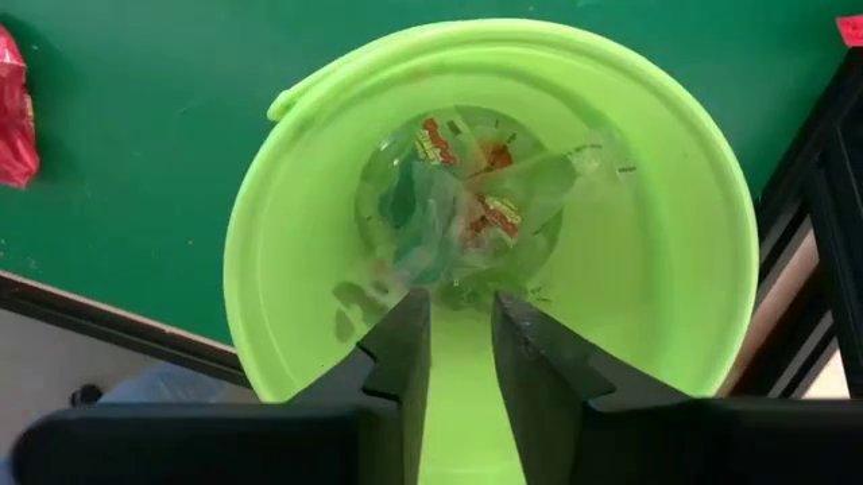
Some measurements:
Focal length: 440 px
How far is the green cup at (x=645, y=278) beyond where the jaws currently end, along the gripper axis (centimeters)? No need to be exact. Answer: Roughly 5cm.
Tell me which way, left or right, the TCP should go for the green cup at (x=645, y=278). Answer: For the green cup at (x=645, y=278), it's right.
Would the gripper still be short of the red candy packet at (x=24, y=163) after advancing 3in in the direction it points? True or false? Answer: True.
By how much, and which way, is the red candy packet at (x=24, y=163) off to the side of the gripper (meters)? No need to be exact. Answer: 0.21m to the left, roughly.
